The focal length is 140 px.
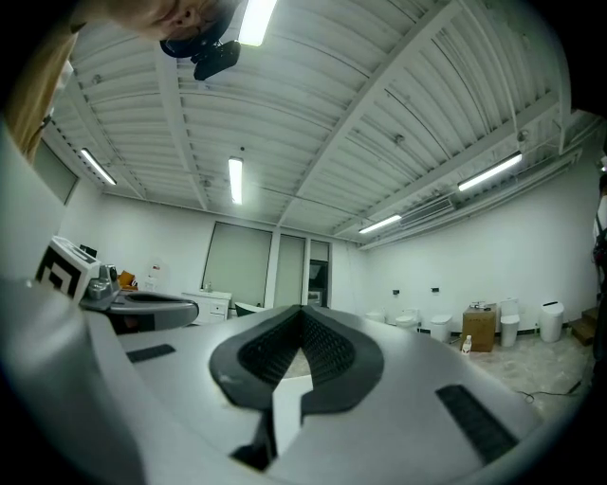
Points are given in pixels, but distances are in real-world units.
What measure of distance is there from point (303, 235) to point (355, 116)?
3.232m

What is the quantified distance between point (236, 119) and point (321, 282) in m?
4.068

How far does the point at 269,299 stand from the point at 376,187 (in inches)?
129.83

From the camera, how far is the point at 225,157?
1.799m

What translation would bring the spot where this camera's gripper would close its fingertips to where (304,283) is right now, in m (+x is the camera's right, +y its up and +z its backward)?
(0.061, -1.156, -3.575)

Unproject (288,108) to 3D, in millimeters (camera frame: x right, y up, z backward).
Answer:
(-145, 1337, -1172)

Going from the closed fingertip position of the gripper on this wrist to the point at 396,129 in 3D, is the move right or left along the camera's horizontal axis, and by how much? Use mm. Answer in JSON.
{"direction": "right", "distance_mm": 1091}

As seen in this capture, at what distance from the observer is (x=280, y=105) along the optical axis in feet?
3.736

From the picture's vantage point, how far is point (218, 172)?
2091mm

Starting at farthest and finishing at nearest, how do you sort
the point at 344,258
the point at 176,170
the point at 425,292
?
the point at 344,258
the point at 425,292
the point at 176,170

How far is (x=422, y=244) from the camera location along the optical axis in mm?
2865

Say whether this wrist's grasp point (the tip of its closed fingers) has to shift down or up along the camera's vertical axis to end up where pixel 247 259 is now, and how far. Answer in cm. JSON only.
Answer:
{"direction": "down", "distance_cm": 46.5}

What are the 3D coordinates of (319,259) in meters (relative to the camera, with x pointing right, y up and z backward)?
(0.478, -0.619, -4.163)

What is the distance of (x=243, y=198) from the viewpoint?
2.822m

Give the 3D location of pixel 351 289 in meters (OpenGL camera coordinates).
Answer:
(1.438, -1.525, -3.991)

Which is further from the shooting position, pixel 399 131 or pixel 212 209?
pixel 212 209

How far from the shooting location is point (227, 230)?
132.22 inches

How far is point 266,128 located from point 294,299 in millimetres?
3621

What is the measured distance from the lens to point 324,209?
10.170 ft

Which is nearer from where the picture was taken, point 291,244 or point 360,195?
point 360,195

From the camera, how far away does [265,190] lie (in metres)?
2.566

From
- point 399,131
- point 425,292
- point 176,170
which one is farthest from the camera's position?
point 425,292

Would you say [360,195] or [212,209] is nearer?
[360,195]

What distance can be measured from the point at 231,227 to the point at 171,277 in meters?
1.873

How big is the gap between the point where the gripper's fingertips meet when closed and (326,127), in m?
1.833

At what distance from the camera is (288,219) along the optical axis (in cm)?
363.5

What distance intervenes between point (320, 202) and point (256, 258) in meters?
2.041
